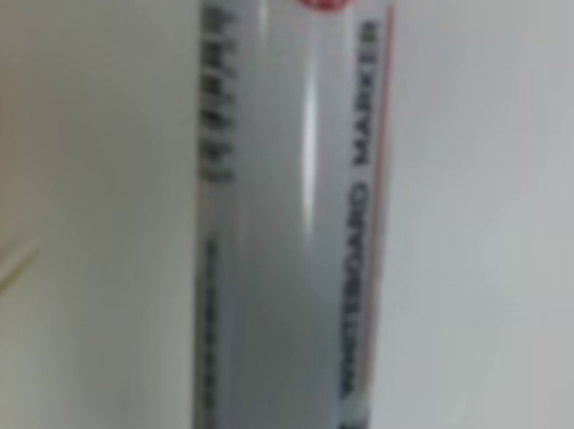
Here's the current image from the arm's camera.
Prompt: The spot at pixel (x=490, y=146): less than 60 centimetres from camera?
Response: Yes

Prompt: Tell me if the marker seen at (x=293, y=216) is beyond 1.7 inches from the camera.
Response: Yes

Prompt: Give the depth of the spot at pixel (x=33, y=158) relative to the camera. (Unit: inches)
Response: About 8.8 inches from the camera.

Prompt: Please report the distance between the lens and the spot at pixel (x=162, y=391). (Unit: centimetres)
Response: 22.5 centimetres.

